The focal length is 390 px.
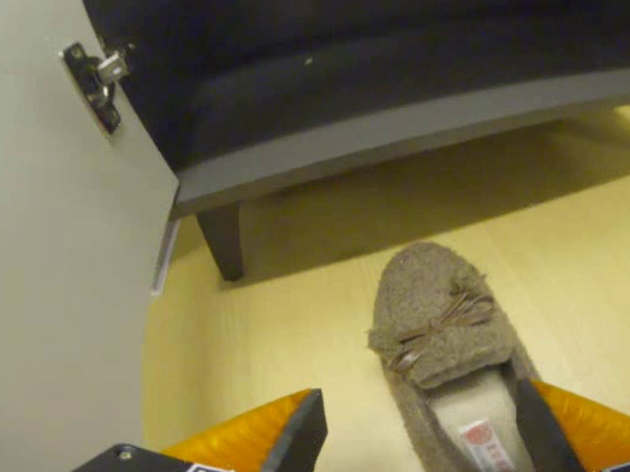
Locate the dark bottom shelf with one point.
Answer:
(409,115)

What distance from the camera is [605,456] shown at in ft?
0.227

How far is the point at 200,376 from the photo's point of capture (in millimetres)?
278

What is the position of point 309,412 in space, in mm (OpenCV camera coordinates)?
(-6, 79, 139)

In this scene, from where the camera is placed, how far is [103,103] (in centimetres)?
18.0

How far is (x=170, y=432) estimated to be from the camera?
252 millimetres

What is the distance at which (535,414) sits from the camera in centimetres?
11.2

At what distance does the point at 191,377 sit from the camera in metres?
0.279

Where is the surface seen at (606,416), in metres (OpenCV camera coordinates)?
(0.094, 0.076, 0.091)

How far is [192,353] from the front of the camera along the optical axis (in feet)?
0.962

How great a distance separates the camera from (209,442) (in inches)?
4.32

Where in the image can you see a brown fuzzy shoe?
(457, 368)
